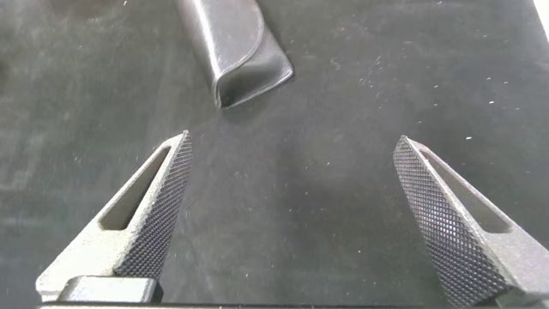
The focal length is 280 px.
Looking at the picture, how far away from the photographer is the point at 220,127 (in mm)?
225

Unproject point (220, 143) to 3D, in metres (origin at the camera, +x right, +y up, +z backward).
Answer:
(-0.041, 0.011, -0.219)

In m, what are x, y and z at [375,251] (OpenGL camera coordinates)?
(0.071, -0.066, -0.193)

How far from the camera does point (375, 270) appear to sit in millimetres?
189

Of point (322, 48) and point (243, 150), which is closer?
point (243, 150)

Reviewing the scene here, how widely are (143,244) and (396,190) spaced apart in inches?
7.17

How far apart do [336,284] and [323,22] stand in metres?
0.23

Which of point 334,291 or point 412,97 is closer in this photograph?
point 334,291

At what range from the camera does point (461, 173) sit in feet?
0.70

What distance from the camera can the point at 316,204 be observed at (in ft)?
0.67

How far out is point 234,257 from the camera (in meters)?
0.19

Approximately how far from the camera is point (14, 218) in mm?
190

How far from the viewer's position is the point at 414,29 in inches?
10.40

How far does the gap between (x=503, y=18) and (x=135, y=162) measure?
0.36 meters

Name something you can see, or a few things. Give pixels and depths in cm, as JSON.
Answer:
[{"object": "case", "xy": [233, 48], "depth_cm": 21.4}]

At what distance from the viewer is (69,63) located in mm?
244

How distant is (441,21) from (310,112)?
0.17 metres

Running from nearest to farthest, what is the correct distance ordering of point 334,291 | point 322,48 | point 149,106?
1. point 334,291
2. point 149,106
3. point 322,48
